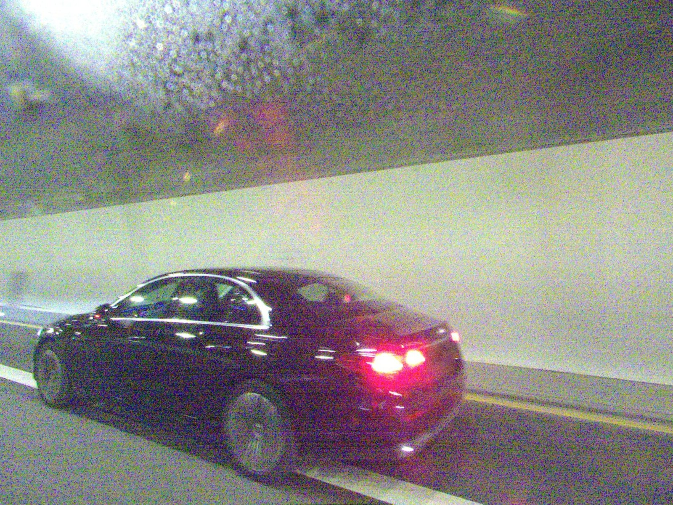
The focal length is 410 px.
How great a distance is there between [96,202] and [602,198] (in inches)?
469

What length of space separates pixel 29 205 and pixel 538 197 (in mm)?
15058

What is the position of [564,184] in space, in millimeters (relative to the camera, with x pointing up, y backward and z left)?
(900, -5753, -3153)

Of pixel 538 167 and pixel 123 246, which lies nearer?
pixel 538 167

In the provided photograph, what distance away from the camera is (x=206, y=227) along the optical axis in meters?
9.57

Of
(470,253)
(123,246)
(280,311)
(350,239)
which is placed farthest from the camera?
(123,246)

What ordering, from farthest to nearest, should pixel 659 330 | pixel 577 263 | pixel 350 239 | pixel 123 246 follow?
pixel 123 246
pixel 350 239
pixel 577 263
pixel 659 330

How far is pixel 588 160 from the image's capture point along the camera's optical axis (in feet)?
18.2

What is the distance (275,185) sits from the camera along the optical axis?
8.30m

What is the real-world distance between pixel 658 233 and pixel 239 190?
715 cm

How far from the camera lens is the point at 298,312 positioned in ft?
9.58

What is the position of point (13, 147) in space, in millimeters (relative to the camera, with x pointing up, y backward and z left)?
(2970, -12101, 9474)

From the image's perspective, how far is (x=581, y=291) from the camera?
5693 mm

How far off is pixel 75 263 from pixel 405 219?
431 inches

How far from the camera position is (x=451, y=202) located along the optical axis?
6.59 metres

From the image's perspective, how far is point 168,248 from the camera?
409 inches

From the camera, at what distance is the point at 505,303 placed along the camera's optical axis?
6.16m

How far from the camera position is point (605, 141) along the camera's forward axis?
541cm

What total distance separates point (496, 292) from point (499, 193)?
4.69ft

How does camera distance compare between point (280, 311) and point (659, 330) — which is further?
point (659, 330)

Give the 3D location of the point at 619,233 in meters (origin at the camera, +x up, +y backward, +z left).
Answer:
(0.24, -5.49, -3.75)

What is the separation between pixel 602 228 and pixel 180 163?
26.9ft
